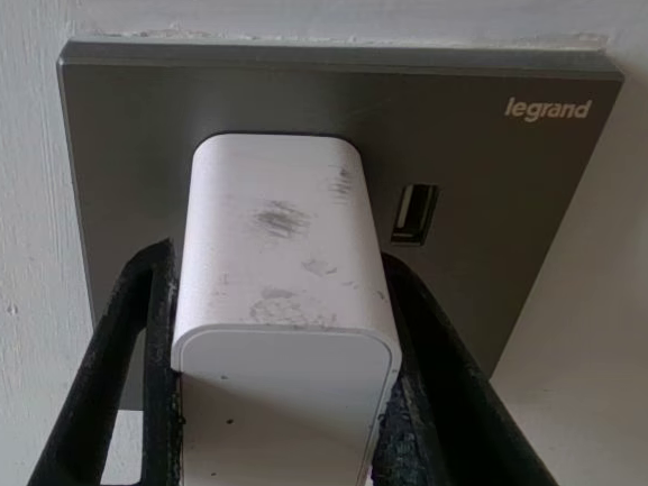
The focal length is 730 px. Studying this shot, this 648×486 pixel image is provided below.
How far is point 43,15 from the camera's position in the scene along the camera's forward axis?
0.11 meters

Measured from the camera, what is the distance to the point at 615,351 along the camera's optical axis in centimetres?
17.2

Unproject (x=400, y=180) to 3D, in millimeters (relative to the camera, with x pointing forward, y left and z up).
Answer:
(127, -12, 10)

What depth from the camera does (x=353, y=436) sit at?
4.10 inches

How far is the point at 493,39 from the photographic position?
121 mm

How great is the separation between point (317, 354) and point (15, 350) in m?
0.10

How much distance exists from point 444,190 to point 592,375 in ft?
0.24

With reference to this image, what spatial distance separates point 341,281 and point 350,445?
0.99 inches

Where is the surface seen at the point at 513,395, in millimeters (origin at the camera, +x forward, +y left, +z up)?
(180, -44, -37)

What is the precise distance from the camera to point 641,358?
6.85 inches

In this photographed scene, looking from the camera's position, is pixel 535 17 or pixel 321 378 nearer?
pixel 321 378

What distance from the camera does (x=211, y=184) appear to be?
0.11 meters

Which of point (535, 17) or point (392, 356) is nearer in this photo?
point (392, 356)

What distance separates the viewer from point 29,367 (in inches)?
6.45

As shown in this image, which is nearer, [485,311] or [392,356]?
[392,356]

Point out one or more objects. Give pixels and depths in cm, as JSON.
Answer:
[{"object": "adapter", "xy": [284, 335], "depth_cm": 9.2}]

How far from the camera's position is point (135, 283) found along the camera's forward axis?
0.368ft

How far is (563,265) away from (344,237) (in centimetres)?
6.6
